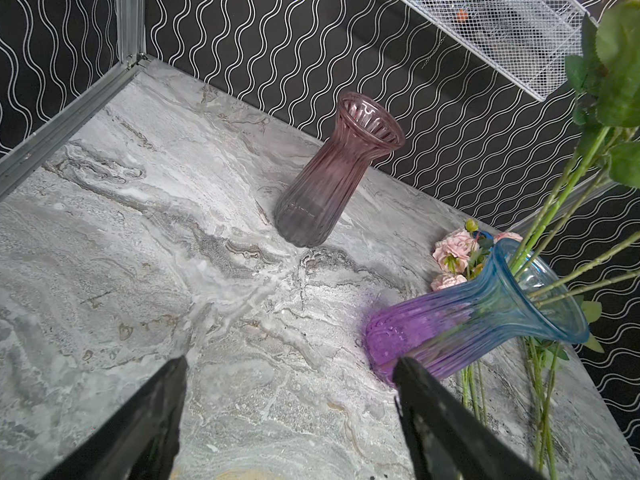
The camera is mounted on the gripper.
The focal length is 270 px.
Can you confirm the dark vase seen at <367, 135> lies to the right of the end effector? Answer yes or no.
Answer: yes
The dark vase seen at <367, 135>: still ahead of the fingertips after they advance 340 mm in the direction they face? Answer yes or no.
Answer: no
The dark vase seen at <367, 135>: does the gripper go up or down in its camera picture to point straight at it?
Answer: up
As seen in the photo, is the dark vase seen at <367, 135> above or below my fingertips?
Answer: above
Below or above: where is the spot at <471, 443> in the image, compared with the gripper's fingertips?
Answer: below
